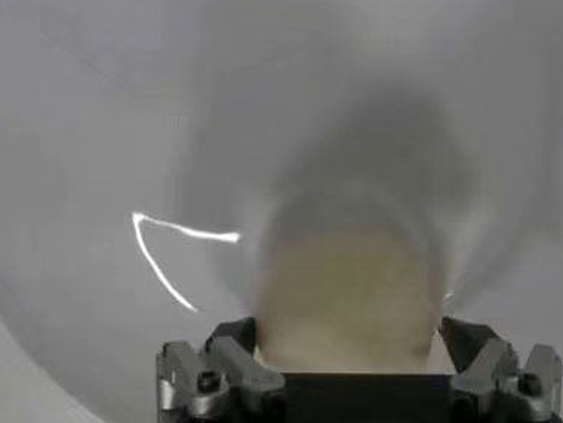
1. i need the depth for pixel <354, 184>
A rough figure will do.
In camera coordinates, pixel <354, 184> has a depth of 23 centimetres.
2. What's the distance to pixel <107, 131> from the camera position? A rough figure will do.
Pixel <107, 131> lies at roughly 23 centimetres from the camera.
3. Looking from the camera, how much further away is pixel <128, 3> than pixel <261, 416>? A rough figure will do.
Pixel <128, 3> is more remote from the camera than pixel <261, 416> by 6 centimetres.
